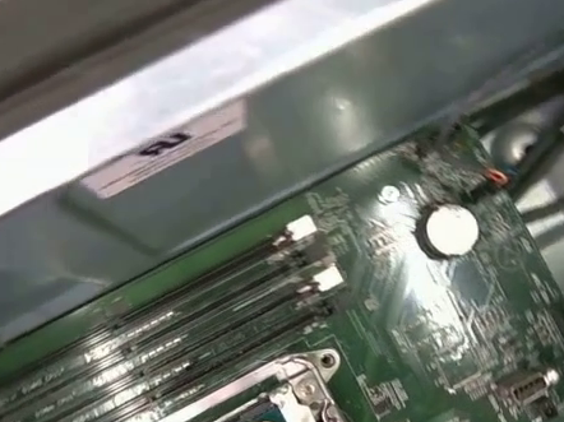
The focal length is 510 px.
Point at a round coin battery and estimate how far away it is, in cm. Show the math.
Position in the image: (448, 228)
Edges: (415, 232), (479, 232)
Span in the image = 479 - 415 = 64 px
Real span ≈ 2.4 cm
Depth = focal length * real span / span in the image = 510 * 2.4 / 64 = 19.1 cm
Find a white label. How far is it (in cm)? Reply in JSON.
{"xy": [162, 153], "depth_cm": 8.9}
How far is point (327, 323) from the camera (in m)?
0.201
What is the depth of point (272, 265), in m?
0.198
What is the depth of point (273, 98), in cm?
9.2
